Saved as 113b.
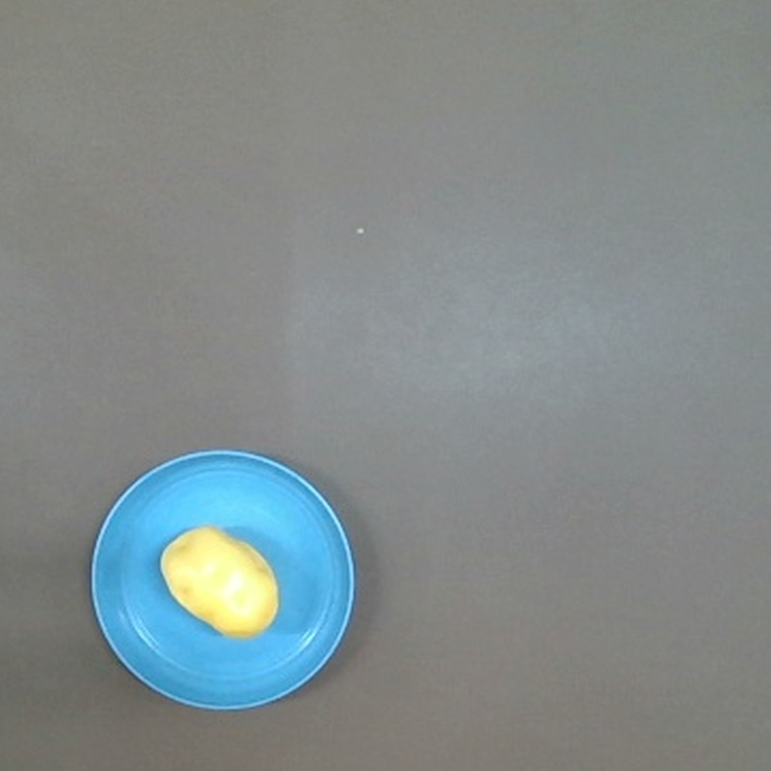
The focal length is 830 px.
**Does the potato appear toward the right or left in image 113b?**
left

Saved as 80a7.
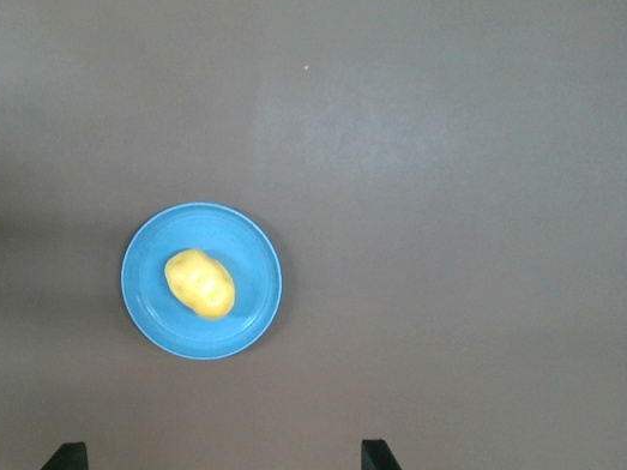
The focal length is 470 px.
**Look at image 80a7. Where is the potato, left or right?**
left

